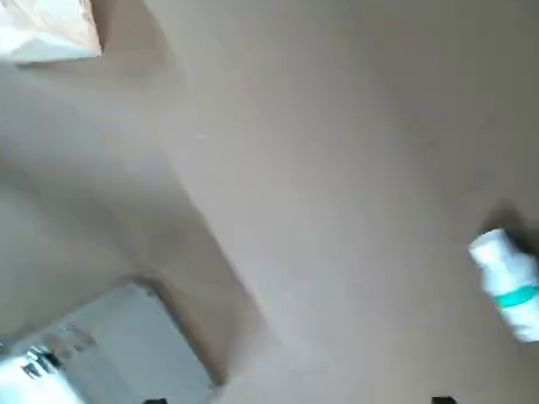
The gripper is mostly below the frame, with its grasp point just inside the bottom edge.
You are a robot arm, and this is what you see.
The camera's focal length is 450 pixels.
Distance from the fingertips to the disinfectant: 29.1 cm.
